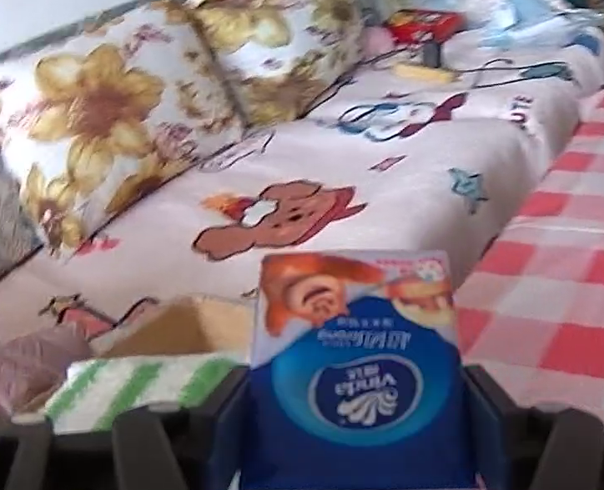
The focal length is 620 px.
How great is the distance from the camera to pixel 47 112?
0.961 meters

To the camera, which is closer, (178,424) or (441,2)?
(178,424)

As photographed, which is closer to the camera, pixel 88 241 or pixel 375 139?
pixel 88 241

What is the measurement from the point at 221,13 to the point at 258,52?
4.56 inches

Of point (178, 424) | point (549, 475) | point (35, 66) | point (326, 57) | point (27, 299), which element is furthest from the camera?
point (326, 57)

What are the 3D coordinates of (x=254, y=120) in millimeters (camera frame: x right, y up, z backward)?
(-105, 271, -1343)

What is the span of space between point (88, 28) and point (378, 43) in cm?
84.9

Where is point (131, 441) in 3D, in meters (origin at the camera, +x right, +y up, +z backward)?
(-0.024, -0.027, -0.082)

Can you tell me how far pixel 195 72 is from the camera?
1.164m

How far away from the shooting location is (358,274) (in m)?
0.130

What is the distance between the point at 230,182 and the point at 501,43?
868 mm

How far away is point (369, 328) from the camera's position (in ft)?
0.400

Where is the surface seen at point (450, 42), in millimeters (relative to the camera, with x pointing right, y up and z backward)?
(405, 561, -1627)

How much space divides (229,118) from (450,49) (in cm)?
69.1

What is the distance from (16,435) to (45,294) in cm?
87.9

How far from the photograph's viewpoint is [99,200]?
1011 millimetres

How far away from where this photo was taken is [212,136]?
1.189m

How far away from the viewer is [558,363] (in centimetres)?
37.9

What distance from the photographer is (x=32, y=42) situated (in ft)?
3.726

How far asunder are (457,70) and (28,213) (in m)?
0.979

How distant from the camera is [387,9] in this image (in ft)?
5.935

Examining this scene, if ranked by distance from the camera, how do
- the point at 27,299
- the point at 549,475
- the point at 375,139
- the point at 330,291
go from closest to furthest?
the point at 549,475, the point at 330,291, the point at 27,299, the point at 375,139
